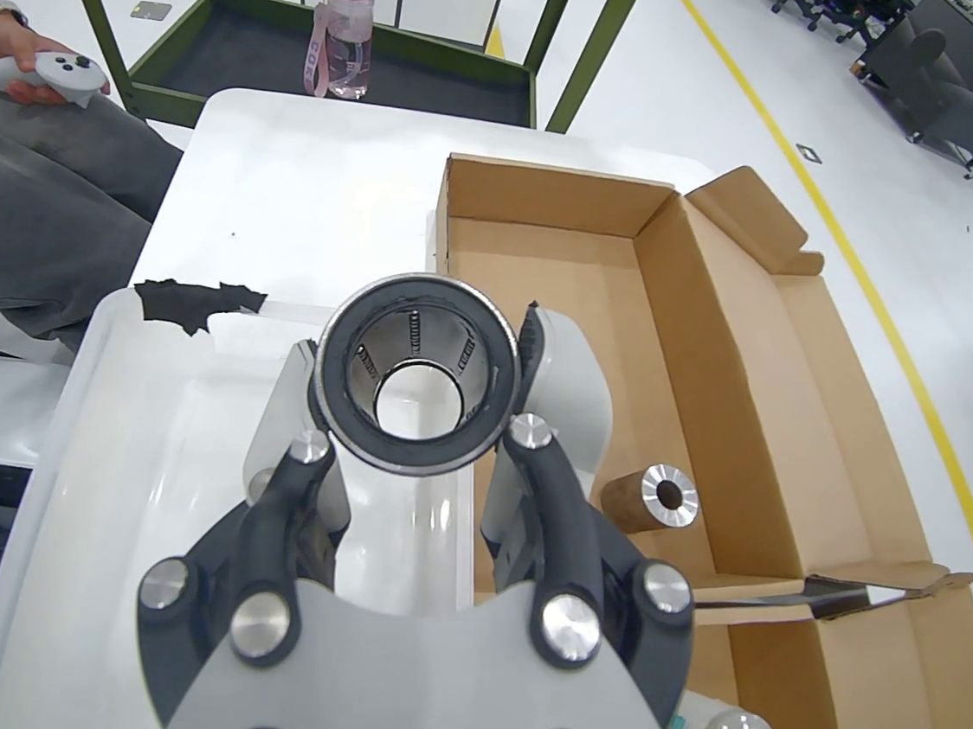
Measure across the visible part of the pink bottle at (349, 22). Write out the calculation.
Actual span ≈ 10.0 cm
Edge pixels: (313, 19), (372, 25)
Apparent span = sqrt((372 - 313)^2 + (25 - 19)^2) = 59 px
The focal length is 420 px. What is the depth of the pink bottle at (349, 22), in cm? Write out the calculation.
Depth = focal length * actual span / apparent span = 420 * 10.0 / 59 = 71.2 cm
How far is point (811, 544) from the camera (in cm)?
24.3
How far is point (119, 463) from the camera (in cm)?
24.5
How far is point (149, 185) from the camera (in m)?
0.51
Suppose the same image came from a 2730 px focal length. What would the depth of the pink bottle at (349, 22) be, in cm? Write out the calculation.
Depth = focal length * actual span / apparent span = 2730 * 10.0 / 59 = 462.7 cm
